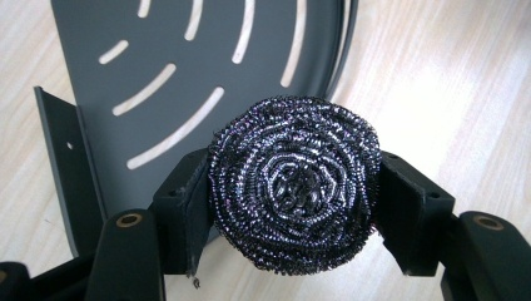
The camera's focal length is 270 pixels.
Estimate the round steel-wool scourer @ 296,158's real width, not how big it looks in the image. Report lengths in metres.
0.053 m

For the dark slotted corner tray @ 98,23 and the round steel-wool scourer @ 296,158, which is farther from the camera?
The dark slotted corner tray

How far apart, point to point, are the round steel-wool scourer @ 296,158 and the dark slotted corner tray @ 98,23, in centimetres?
20.9 cm

